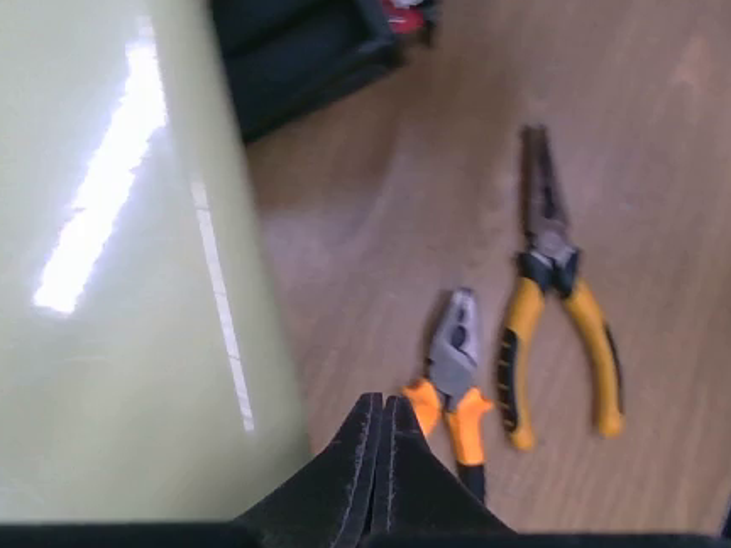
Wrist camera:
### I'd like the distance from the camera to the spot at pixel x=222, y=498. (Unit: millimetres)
approximately 130 mm

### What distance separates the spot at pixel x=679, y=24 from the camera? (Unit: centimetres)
approximately 36.7 cm

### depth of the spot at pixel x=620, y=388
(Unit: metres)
approximately 0.324 m

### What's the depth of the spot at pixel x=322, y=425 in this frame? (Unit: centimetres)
approximately 31.4 cm

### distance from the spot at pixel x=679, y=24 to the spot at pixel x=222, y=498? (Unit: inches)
approximately 14.3 in

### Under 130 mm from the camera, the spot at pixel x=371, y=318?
no

